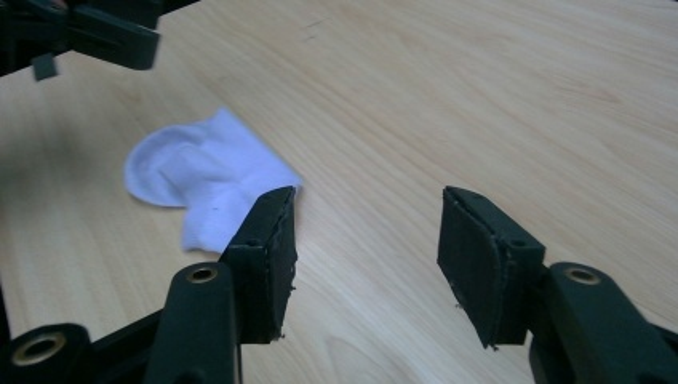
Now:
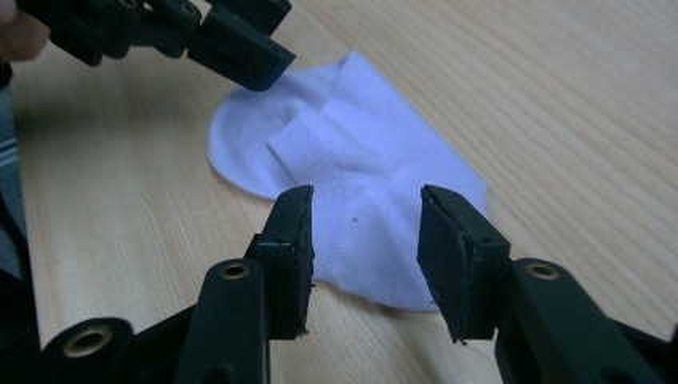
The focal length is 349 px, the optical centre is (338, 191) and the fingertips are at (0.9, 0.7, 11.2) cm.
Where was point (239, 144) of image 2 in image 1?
[146, 175]
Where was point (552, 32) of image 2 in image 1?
[363, 81]
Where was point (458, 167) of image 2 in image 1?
[282, 170]
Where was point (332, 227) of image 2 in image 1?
[203, 215]
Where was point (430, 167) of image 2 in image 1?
[266, 172]
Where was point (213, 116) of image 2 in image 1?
[127, 157]
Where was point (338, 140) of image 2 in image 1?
[206, 163]
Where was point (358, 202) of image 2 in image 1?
[219, 199]
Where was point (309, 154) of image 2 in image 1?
[186, 173]
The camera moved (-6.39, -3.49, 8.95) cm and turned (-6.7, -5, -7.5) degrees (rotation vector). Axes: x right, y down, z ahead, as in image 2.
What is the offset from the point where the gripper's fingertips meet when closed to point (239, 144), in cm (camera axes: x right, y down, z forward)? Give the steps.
In image 1: (146, 175)
Lens distortion: small
Corrected for the turn = (146, 175) rotated by (6.7, 5, 7.5) degrees = (187, 113)
Shift in x = 187 - 239 = -52 px
Pixels from centre = 187 - 338 = -151 px
Depth = (focal length × move right - pixels from centre × move ahead) / shift = (349 × (-6.39) - (-151) × 8.95) / (-52) = (-2230.11 - (-1351.45)) / (-52) = -878.66 / (-52) = 16.9 cm
Right of the camera = (x - centre x) × depth / focal length = (239 - 338) × 16.9 / 349 = -4.8 cm
Down from the camera = (y - centre y) × depth / focal length = (144 - 191) × 16.9 / 349 = -2.3 cm
From the fingertips = (right, down, depth) - fingertips = (-4.8, -2.3, 16.9) - (0.9, 0.7, 11.2) = (-5.7, -3.0, 5.7) cm
If I closed now, would that point be between the fingertips? no
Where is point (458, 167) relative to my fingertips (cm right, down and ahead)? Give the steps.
In image 1: (282, 170)
Lens distortion: small
Corrected for the turn = (282, 170) rotated by (6.7, 5, 7.5) degrees = (318, 124)
Shift in x = 318 - 458 = -140 px
Pixels from centre = 318 - 338 = -20 px
Depth = (focal length × move right - pixels from centre × move ahead) / shift = (349 × (-6.39) - (-20) × 8.95) / (-140) = (-2230.11 - (-179)) / (-140) = -2051.11 / (-140) = 14.7 cm
Right of the camera = (x - centre x) × depth / focal length = (458 - 338) × 14.7 / 349 = 5.1 cm
Down from the camera = (y - centre y) × depth / focal length = (167 - 191) × 14.7 / 349 = -1.0 cm
From the fingertips = (right, down, depth) - fingertips = (5.1, -1.0, 14.7) - (0.9, 0.7, 11.2) = (4.2, -1.7, 3.5) cm
If I closed now, would that point be between the fingertips? no
